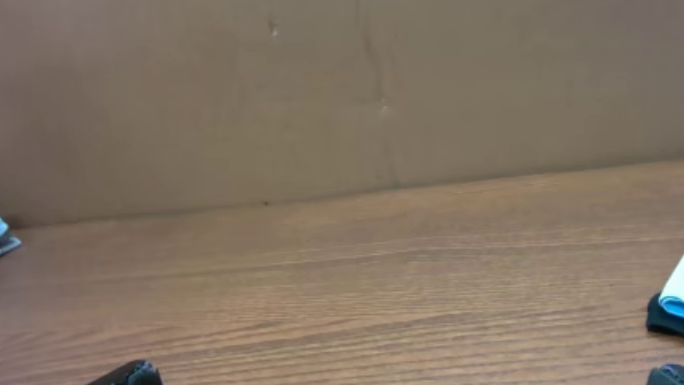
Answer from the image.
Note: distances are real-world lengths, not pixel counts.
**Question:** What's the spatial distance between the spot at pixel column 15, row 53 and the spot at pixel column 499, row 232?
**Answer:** Approx. 61.9 cm

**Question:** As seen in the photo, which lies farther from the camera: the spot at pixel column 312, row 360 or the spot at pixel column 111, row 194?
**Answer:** The spot at pixel column 111, row 194

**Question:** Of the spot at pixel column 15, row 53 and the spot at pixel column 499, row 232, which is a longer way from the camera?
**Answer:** The spot at pixel column 15, row 53

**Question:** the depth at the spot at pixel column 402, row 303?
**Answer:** Approx. 43.2 cm

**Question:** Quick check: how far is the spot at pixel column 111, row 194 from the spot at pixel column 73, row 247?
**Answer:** Approx. 9.0 cm

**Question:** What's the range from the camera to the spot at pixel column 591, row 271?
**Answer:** Approx. 40.5 cm

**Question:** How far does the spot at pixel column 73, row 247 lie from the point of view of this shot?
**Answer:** Approx. 71.9 cm

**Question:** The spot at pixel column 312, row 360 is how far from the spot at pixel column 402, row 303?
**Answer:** Approx. 9.0 cm

